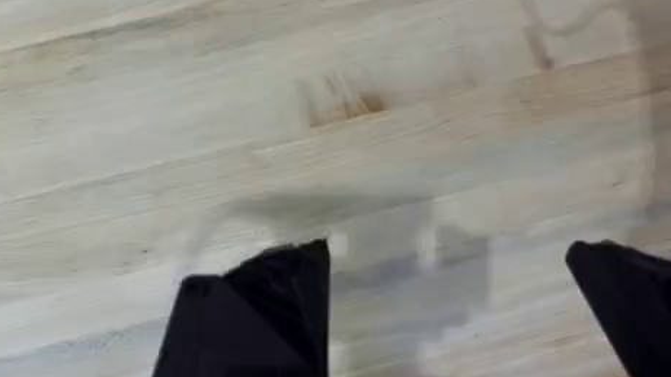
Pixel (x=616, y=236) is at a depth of 50.2 cm.
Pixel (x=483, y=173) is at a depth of 50.3 cm.
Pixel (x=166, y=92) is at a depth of 50.1 cm.
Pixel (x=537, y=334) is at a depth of 49.2 cm.
